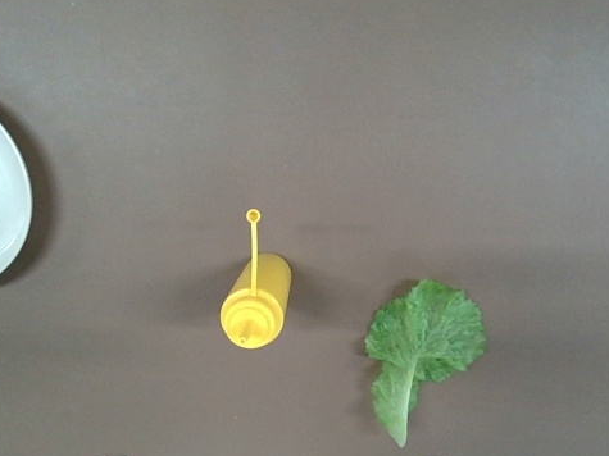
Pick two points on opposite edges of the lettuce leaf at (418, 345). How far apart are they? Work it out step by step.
Actual size ~ 14.6 cm
Opposite edges: (373, 399), (465, 292)
Size in the image = sqrt((465 - 373)**2 + (399 - 292)**2) = 141 px
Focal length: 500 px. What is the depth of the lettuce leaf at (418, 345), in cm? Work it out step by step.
Depth = focal length * actual size / size in the image = 500 * 14.6 / 141 = 51.8 cm
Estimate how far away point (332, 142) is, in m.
0.471
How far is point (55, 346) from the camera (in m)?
0.528
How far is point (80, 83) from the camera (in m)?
0.456
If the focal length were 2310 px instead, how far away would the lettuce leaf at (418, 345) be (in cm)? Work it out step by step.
Depth = focal length * actual size / size in the image = 2310 * 14.6 / 141 = 239.2 cm
